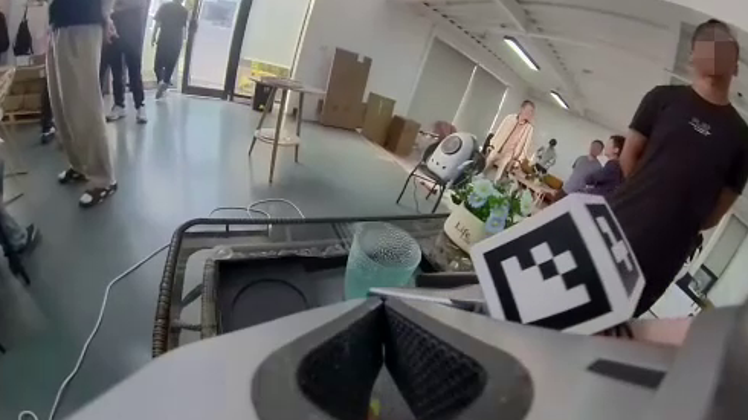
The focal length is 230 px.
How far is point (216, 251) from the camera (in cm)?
26.8
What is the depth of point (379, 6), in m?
3.199
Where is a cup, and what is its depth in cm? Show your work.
Pixel: (382, 257)
Edge pixels: (347, 261), (420, 261)
Size in the image = 420 - 347 = 73 px
True size: about 8.0 cm
Distance from the camera = focal length * true size / size in the image = 230 * 8.0 / 73 = 25.2 cm
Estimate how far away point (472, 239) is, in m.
0.448
